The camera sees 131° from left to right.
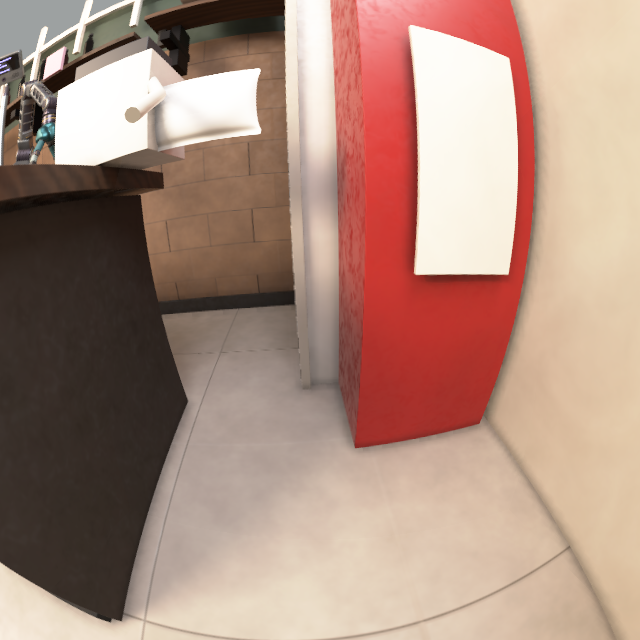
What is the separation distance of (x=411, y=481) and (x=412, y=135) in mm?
854

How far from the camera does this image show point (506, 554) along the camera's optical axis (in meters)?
0.40

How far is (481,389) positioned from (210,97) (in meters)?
1.04

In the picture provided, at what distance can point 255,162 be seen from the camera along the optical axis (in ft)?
4.97

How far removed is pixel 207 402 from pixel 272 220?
3.881 feet

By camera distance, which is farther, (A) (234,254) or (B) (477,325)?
(A) (234,254)

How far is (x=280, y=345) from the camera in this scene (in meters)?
1.40

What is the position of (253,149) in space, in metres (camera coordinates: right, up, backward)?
(-0.412, 1.056, -1.479)

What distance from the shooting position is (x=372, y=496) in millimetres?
638

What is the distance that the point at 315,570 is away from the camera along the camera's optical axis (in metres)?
0.45

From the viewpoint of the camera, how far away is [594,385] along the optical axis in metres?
0.40

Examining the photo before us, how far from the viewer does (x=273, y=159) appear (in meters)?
1.52

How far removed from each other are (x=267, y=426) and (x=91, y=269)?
28.28 inches

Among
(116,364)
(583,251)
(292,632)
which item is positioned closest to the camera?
(292,632)

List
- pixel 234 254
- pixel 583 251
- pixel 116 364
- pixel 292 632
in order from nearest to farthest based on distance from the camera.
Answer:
pixel 292 632
pixel 583 251
pixel 116 364
pixel 234 254

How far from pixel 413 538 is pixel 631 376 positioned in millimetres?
615

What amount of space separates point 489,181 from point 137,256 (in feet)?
3.04

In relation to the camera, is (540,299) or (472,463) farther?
(472,463)

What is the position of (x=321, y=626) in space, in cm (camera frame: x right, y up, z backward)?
(0.3, -62.4, -32.1)

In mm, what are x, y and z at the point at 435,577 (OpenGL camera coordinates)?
(260, -580, -400)

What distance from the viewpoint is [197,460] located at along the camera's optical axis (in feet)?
2.44

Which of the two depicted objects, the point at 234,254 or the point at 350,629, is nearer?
the point at 350,629

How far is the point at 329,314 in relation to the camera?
3.217 feet
